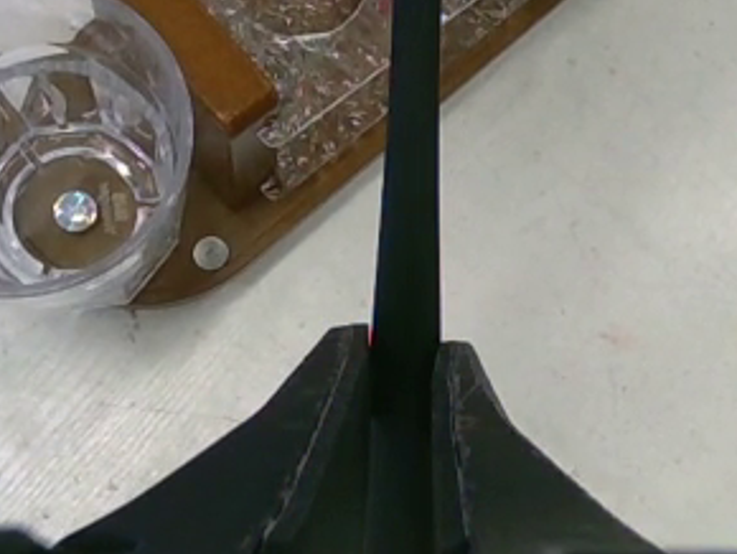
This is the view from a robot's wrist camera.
Let me know the depth of the spot at pixel column 461, row 47. Roughly is fine. Around 35 cm.
does the spot at pixel column 720, row 102 exceed 30 cm in distance from the camera
Write 1 for yes and 0 for no. 1
Please tell me the depth of the spot at pixel column 222, row 199 as seen from the camera. Roughly is fine. Around 33 cm.
Tell me the distance between the camera and the spot at pixel column 504, row 151. Roughly is fine. Around 39 cm.
In this picture, how far from the camera is the spot at pixel column 613, row 257? Roughly is fine. Around 38 cm.
what's the real distance the spot at pixel column 504, row 151 to the spot at pixel column 222, row 199
Roughly is fine. Around 12 cm.
Depth reading at the spot at pixel column 616, row 34? Roughly is fine. Around 40 cm.
Judge whether the spot at pixel column 344, row 438 lies more than 17 cm away from the camera. Write 1 for yes and 0 for no. 0
